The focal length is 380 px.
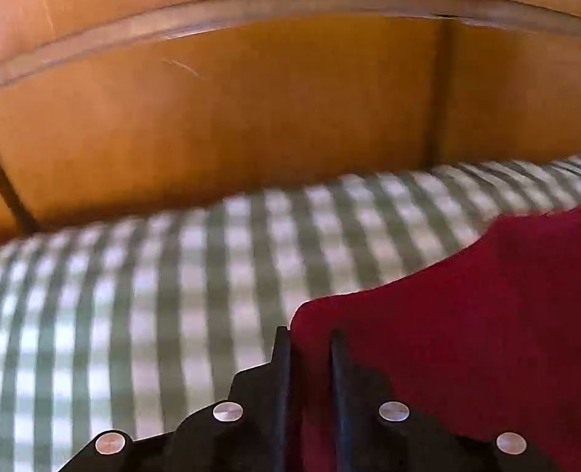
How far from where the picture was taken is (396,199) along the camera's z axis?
0.256m

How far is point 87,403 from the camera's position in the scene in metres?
0.171

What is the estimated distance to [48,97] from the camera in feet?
0.897

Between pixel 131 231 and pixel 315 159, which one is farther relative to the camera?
pixel 315 159

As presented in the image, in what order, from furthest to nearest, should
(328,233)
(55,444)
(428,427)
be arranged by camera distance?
(328,233) → (55,444) → (428,427)

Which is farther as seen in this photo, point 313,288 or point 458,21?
point 458,21

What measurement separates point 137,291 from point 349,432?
0.179 metres

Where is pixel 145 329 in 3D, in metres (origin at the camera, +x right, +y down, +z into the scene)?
(-0.082, 0.052, 0.200)

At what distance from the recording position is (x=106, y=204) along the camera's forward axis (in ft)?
1.172

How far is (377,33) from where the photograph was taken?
0.278 metres

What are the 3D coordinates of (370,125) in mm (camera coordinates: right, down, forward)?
(73, -101, 336)

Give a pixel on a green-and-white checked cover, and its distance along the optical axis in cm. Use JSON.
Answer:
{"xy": [63, 327], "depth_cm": 20.4}

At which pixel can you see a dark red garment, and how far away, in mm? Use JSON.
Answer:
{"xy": [557, 327], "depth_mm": 125}

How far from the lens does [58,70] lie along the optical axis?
0.260 m

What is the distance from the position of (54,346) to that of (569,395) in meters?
0.265

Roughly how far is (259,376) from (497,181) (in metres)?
0.253

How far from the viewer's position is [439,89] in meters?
0.315

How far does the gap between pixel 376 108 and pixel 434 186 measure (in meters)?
0.103

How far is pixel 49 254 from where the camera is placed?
244 millimetres
